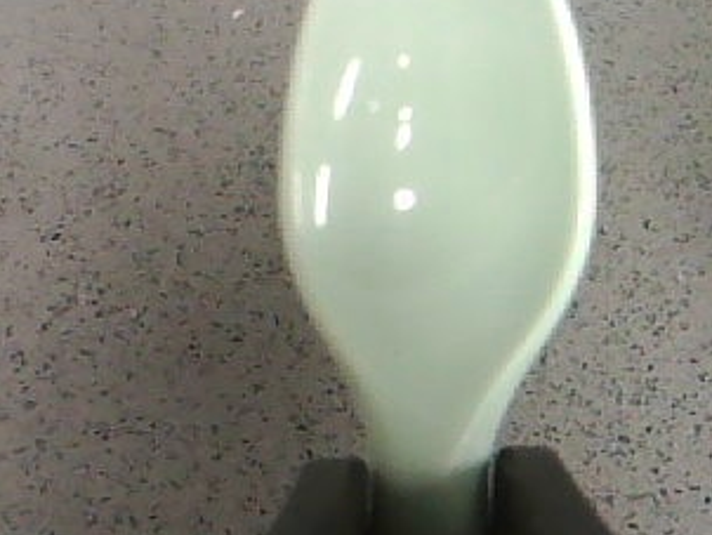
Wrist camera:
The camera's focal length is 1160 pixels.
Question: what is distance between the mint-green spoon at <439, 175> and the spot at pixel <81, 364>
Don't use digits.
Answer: Two hundred thirteen millimetres

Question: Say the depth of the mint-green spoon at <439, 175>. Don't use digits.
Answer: One hundred twenty-four millimetres

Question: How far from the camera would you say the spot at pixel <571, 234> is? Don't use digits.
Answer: One hundred twenty millimetres

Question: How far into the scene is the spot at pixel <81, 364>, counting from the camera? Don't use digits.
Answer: Three hundred seventeen millimetres

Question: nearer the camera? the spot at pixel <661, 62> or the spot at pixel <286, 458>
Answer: The spot at pixel <286, 458>

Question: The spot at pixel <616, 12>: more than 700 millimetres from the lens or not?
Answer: No

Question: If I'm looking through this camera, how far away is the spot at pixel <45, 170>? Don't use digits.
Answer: Three hundred forty-nine millimetres

